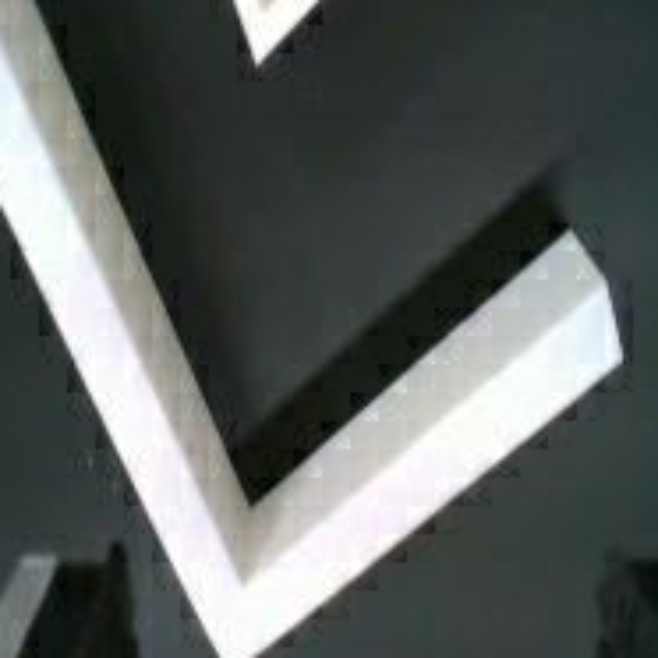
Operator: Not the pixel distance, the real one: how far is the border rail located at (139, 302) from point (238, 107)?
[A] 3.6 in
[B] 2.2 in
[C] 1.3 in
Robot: B
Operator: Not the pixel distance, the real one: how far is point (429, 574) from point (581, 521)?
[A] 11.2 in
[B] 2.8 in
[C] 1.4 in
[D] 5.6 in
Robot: B
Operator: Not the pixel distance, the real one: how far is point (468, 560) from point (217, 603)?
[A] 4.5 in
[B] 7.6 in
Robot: A
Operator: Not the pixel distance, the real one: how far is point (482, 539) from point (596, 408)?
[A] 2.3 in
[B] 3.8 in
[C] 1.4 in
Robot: A
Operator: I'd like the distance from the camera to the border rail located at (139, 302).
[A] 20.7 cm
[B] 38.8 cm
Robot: A
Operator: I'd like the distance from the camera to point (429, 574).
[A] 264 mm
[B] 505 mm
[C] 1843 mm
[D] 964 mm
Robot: A
